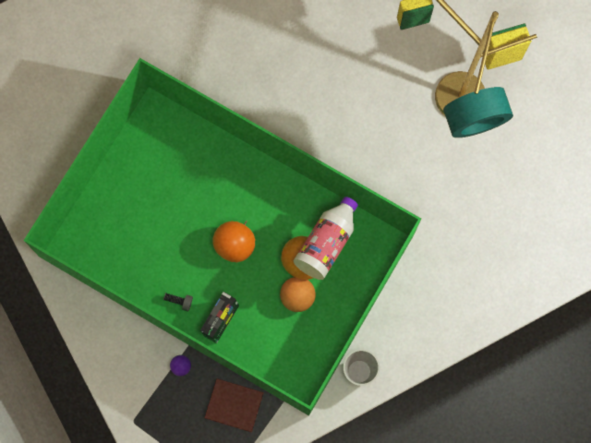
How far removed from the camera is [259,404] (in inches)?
106.71

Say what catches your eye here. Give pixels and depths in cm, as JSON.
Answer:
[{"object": "bottle", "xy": [326, 240], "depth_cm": 261.7}, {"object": "cup", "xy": [361, 367], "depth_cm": 274.1}]

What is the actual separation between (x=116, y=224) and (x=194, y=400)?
0.37m

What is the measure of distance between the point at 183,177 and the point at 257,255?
0.21 meters

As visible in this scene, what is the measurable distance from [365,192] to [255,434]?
499 mm

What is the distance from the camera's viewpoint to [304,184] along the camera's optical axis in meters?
2.81

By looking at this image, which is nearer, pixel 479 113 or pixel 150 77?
pixel 479 113

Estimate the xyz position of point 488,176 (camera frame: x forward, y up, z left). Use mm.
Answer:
(2821, 87, -375)

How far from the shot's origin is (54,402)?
362.4cm

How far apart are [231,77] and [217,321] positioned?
501mm

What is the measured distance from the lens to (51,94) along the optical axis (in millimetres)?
2846

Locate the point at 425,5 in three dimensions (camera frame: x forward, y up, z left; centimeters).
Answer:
(253.9, 37.9, -22.7)

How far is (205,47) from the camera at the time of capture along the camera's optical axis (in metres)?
2.87

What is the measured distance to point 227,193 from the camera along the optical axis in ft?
9.21

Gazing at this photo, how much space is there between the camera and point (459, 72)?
284.8 cm

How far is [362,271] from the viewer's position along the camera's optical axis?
2779 millimetres
